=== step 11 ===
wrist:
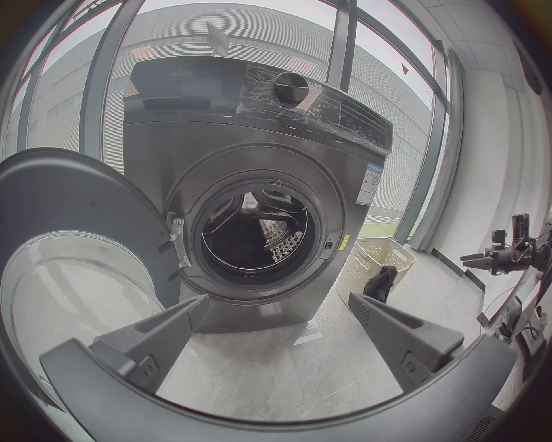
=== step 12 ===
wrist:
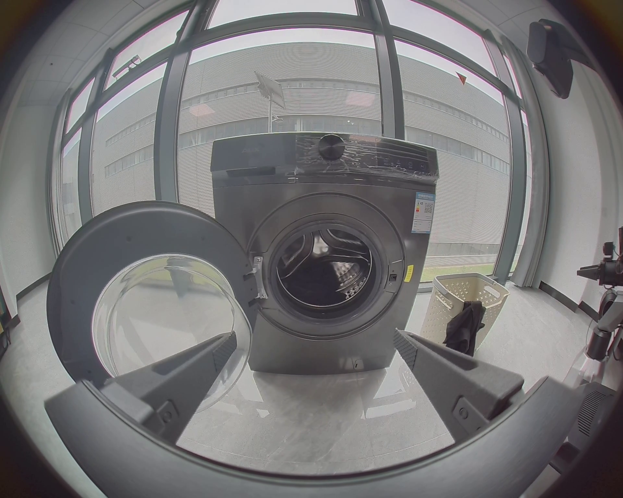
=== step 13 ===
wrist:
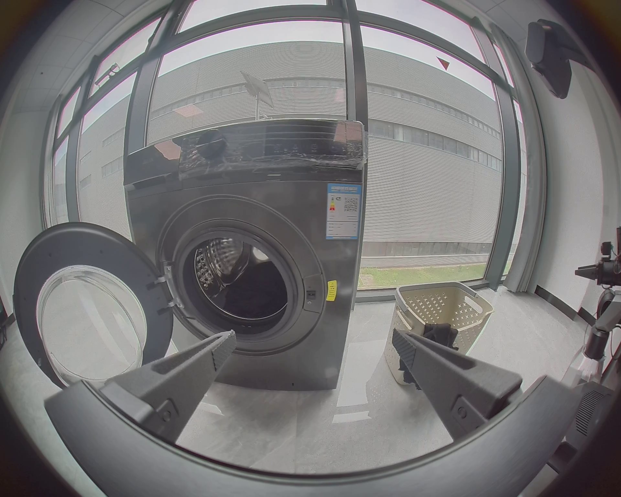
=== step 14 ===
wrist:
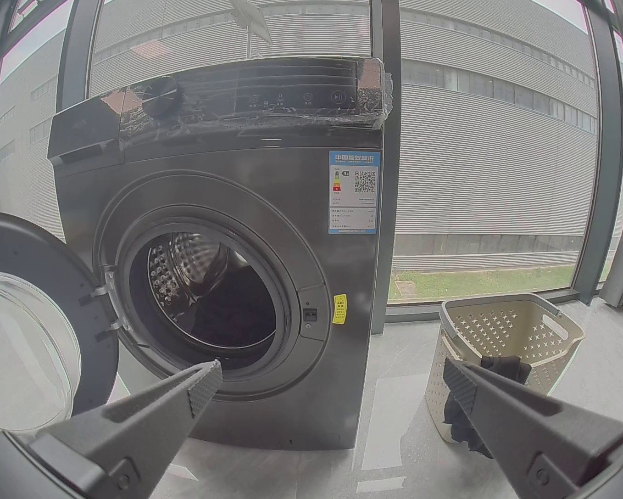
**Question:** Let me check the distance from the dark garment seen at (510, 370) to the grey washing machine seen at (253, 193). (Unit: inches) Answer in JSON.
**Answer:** {"value_in": 22.1}

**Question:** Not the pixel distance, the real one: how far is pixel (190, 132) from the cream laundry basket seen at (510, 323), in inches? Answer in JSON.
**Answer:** {"value_in": 37.6}

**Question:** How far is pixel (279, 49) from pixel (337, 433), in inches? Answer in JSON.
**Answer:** {"value_in": 50.0}

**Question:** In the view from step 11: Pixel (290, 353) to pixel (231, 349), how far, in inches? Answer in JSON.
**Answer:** {"value_in": 9.5}

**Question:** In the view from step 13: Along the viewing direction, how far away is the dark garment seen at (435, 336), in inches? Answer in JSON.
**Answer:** {"value_in": 14.7}

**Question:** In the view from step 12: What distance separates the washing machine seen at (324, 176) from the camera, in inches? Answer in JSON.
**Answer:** {"value_in": 14.5}

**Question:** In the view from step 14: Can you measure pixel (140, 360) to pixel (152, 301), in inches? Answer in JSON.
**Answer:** {"value_in": 5.5}

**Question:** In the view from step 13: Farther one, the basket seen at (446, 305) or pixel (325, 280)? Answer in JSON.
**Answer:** {"value": "basket seen at (446, 305)"}

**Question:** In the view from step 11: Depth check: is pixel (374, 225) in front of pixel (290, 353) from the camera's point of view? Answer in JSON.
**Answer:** {"value": false}

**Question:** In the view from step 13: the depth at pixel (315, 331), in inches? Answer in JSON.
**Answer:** {"value_in": 16.4}

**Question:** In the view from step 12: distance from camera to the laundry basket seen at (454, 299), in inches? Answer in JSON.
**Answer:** {"value_in": 20.7}

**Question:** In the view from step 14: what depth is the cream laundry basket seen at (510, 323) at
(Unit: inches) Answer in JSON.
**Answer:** {"value_in": 23.8}

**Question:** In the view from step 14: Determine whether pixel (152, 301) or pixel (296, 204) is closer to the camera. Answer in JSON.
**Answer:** {"value": "pixel (296, 204)"}

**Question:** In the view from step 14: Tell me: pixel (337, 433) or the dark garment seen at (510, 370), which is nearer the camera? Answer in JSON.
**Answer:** {"value": "dark garment seen at (510, 370)"}

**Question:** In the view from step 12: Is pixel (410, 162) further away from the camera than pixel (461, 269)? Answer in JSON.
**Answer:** {"value": false}

